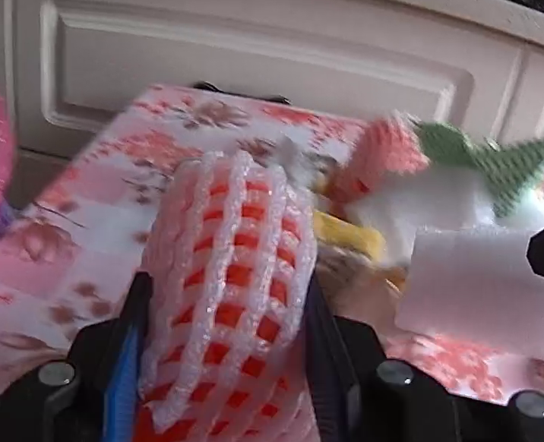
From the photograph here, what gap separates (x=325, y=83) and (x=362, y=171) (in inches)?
9.96

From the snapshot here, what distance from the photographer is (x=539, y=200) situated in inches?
12.29

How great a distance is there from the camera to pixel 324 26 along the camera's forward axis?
55.3 centimetres

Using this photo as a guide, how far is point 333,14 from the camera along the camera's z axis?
540 millimetres

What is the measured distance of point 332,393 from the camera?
0.268ft

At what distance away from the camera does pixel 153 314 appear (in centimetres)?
10.8

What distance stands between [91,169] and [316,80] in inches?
13.11

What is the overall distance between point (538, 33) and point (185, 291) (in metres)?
0.587

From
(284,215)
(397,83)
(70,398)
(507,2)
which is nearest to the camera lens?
(70,398)

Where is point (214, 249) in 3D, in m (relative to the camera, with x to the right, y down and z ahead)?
(-0.014, 0.007, 0.112)

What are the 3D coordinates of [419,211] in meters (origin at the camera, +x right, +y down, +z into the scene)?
(0.097, -0.005, 0.301)

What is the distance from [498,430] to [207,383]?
63mm

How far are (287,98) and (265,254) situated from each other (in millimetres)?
531

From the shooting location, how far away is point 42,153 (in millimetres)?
705

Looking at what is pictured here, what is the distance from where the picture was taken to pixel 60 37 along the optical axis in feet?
1.951

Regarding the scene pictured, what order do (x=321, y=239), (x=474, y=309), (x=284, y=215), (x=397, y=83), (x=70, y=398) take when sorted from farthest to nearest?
(x=397, y=83) → (x=321, y=239) → (x=474, y=309) → (x=284, y=215) → (x=70, y=398)

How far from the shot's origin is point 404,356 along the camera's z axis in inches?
10.83

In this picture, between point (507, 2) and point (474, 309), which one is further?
point (507, 2)

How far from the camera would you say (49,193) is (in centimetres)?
34.7

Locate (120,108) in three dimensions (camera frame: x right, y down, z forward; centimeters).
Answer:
(-22.0, -16.3, 64.4)

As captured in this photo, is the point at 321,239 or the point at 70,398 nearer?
the point at 70,398

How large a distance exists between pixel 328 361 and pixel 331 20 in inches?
21.21
